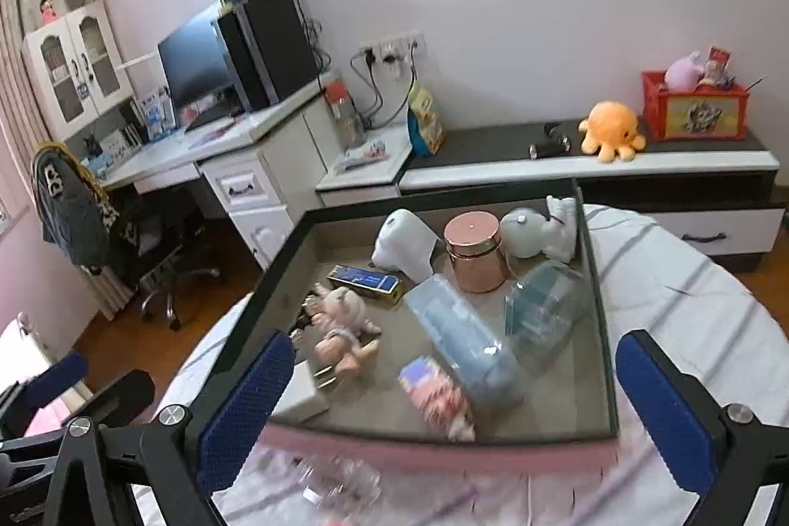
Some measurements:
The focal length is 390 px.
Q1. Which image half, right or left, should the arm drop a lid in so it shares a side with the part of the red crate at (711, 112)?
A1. right

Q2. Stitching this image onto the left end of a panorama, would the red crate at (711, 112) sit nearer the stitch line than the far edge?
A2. yes

